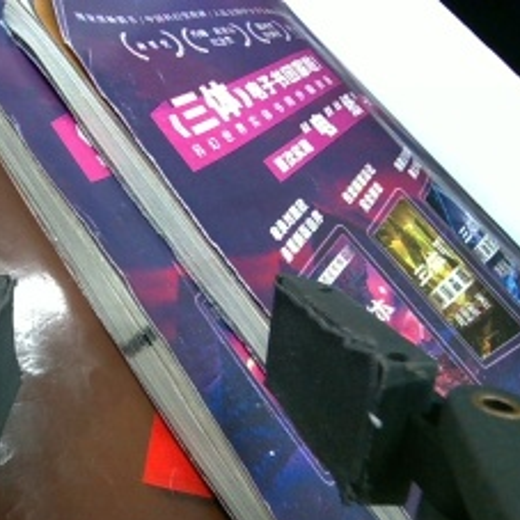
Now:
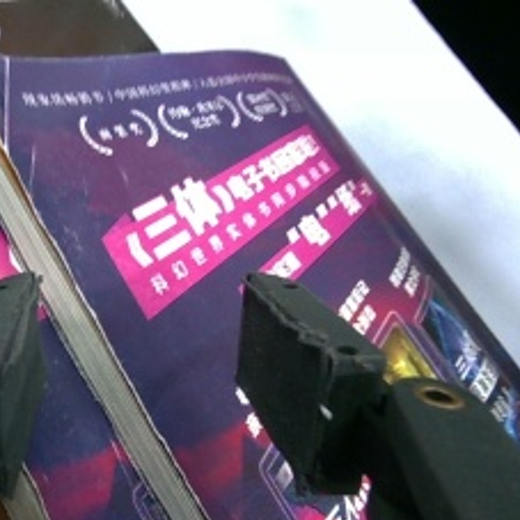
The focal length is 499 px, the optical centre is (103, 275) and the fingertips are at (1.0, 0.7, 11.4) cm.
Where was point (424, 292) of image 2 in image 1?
[426, 177]
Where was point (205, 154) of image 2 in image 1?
[224, 65]
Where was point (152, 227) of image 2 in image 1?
[188, 112]
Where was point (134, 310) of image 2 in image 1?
[181, 163]
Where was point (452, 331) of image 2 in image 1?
[454, 208]
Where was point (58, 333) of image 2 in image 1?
[121, 184]
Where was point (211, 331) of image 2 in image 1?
[245, 187]
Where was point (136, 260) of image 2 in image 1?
[178, 132]
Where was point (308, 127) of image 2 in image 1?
[309, 50]
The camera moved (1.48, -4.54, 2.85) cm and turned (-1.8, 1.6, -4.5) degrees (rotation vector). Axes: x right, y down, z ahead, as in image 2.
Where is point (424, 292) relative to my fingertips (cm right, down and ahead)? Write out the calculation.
Same point in image 1: (426, 177)
Lens distortion: small
Without the rotation = (426, 177) rotated by (1.8, -1.6, 4.5) degrees = (416, 187)
Shift in y = 187 - 292 = -105 px
Pixels from centre = 187 - 275 = -88 px
Depth = (focal length * move down - pixels from centre * move ahead) / shift = (499 * (-4.54) - (-88) * 2.85) / (-105) = (-2265.46 - (-250.8)) / (-105) = -2014.66 / (-105) = 19.2 cm
Right of the camera ~ 12.5 cm
Down from the camera ~ 0.7 cm
From the fingertips = (right, down, depth) - fingertips = (12.5, 0.7, 19.2) - (1.0, 0.7, 11.4) = (11.5, 0.0, 7.8) cm
Is that point where the fingertips would close? no
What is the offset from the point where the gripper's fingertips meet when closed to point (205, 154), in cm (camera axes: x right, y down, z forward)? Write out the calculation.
Same point in image 1: (224, 65)
Lens distortion: small
Without the rotation = (224, 65) rotated by (1.8, -1.6, 4.5) degrees = (228, 58)
Shift in y = 58 - 154 = -96 px
Pixels from centre = 58 - 275 = -217 px
Depth = (focal length * move down - pixels from centre * move ahead) / shift = (499 * (-4.54) - (-217) * 2.85) / (-96) = (-2265.46 - (-618.45)) / (-96) = -1647.01 / (-96) = 17.2 cm
Right of the camera = (x - centre x) * depth / focal length = (205 - 103) * 17.2 / 499 = 3.5 cm
Down from the camera = (y - centre y) * depth / focal length = (154 - 275) * 17.2 / 499 = -4.2 cm
From the fingertips = (right, down, depth) - fingertips = (3.5, -4.2, 17.2) - (1.0, 0.7, 11.4) = (2.5, -4.9, 5.8) cm
Is that point where the fingertips would close? no
